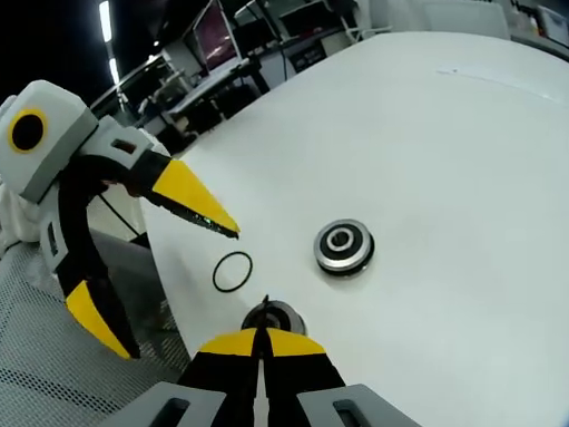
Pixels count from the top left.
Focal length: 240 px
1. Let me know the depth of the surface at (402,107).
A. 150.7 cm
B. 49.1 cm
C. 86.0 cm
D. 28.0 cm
D
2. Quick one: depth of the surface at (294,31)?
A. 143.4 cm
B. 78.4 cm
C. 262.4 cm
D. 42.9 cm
C
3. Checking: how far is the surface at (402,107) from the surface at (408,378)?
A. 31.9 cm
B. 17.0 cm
A
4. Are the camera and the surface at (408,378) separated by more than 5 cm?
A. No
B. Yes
B
